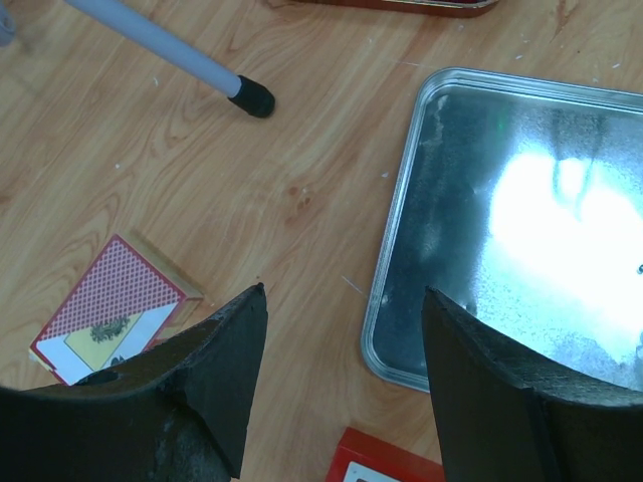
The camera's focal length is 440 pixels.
From the viewpoint, the red-backed card box located at (110,310) is farther than the spot at (452,412) by approximately 166 millimetres.
The distance between the lens and the silver metal tray located at (567,230) is 235 millimetres.
From where the picture was taken, the spot at (236,203) is about 283 millimetres away.
The 3D distance between the red-backed card box located at (110,310) and the spot at (452,412) comes to 231 millimetres.
Of the spot at (374,168) and the spot at (115,153), nearest the camera position is the spot at (374,168).
The z-distance from the camera to the spot at (523,133) is 246 millimetres.
distance from the silver metal tray located at (567,230) to the spot at (349,313) is roughly 133 millimetres
